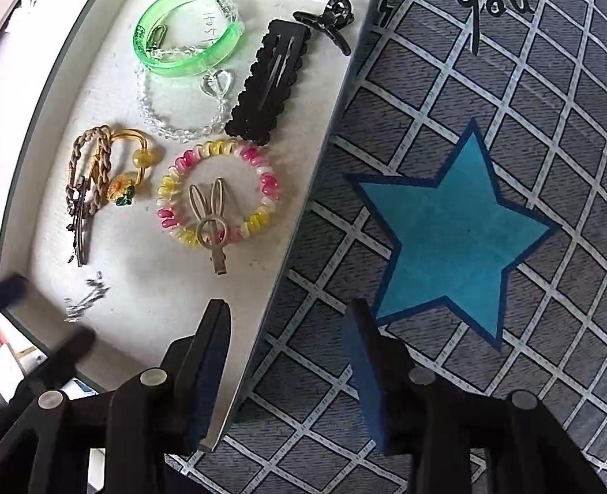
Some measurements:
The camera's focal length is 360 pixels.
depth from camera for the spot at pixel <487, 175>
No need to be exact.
0.19m
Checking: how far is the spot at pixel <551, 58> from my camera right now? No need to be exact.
0.17m
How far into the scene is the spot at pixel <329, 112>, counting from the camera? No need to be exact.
0.19m
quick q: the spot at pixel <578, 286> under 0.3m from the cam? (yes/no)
Yes
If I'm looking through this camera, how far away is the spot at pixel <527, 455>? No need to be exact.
0.05m
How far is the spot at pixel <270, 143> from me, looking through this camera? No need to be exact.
0.19m
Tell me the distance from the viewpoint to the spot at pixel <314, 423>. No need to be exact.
0.20m
